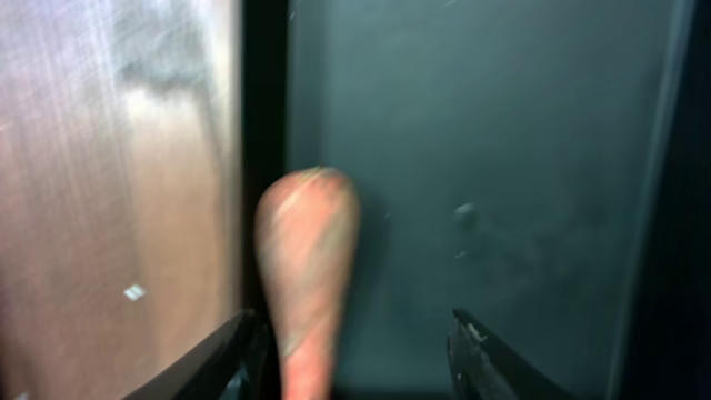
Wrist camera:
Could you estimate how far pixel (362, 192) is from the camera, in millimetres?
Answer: 170mm.
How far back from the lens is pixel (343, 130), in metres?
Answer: 0.165m.
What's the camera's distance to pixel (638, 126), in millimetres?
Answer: 161mm.
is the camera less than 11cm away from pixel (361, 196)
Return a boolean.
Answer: False
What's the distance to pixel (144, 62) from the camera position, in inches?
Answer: 6.4in.
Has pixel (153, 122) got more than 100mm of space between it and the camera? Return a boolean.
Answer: True
